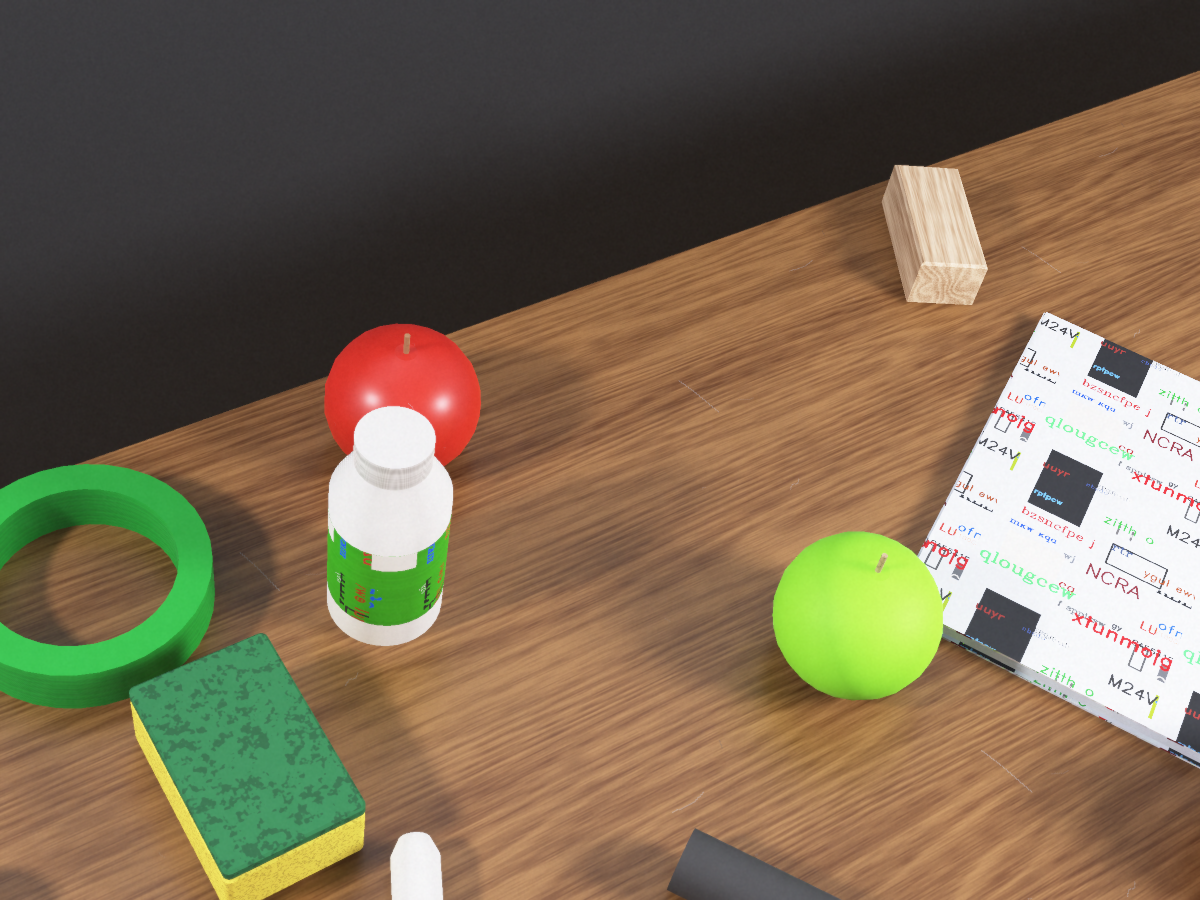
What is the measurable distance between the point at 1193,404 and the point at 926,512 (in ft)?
0.53

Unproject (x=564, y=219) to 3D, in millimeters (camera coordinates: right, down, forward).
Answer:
(-27, -173, 1238)

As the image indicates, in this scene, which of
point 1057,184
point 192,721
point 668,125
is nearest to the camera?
point 192,721

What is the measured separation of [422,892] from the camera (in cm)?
59.2

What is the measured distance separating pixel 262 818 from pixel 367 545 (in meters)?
0.11

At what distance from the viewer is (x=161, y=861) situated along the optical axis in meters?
0.60

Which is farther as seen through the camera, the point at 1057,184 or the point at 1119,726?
the point at 1057,184

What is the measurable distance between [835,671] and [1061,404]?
22.9cm

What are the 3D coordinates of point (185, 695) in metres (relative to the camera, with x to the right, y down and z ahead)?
(-0.153, 0.091, 0.611)

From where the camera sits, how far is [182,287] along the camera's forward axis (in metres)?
1.07

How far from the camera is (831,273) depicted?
0.86 m

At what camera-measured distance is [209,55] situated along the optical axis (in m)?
0.95

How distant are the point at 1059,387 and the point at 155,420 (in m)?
0.63

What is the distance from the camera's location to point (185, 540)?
26.28 inches

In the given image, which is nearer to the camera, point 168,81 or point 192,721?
point 192,721

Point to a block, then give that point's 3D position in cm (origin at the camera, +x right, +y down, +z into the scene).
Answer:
(933, 235), at (17.0, -10.9, 84.3)

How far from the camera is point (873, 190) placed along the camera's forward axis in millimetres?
904

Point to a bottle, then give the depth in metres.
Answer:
[388,530], 0.619 metres

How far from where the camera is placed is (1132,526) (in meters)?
0.76
